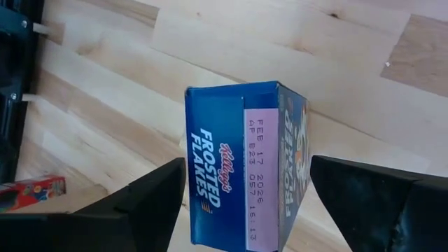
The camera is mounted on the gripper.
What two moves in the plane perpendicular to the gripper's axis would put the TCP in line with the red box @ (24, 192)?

282 mm to the left; 130 mm down.

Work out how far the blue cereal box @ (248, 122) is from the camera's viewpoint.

87 mm.

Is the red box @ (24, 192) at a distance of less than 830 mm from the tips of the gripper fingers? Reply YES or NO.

YES.

